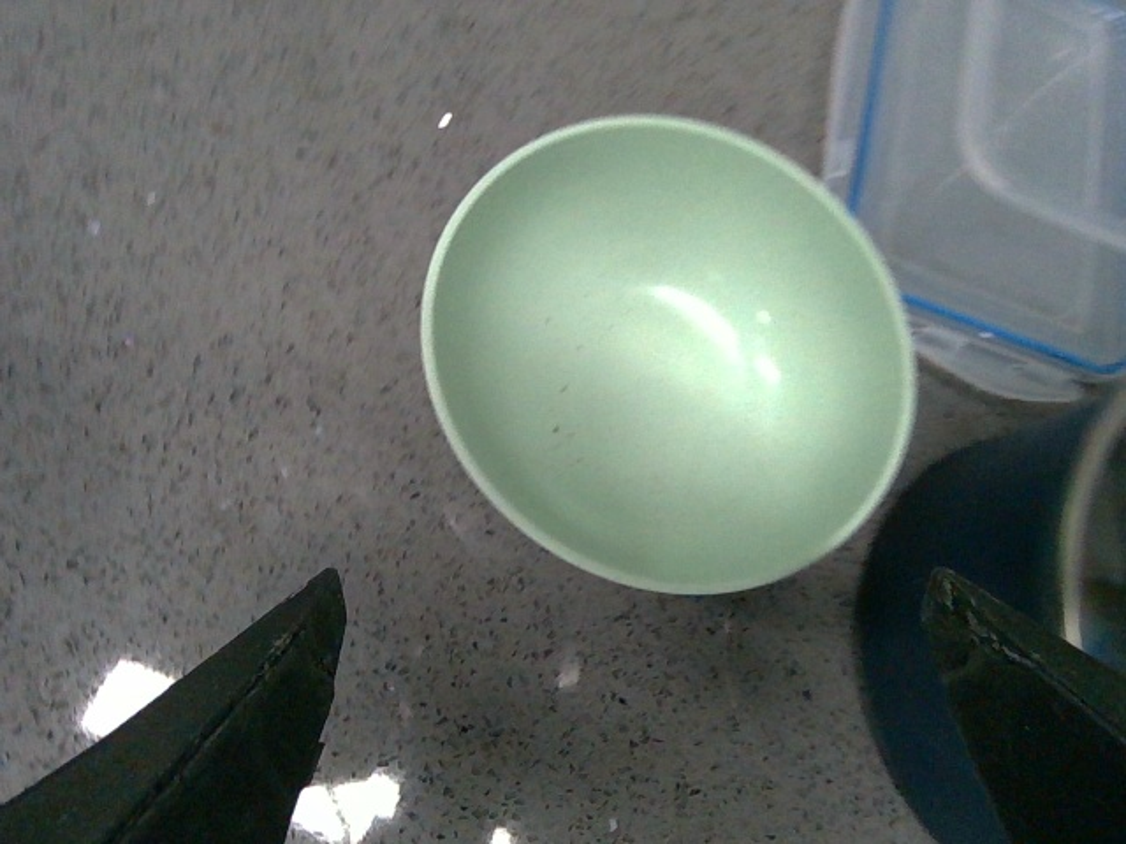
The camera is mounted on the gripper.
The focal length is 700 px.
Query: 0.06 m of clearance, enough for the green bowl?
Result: no
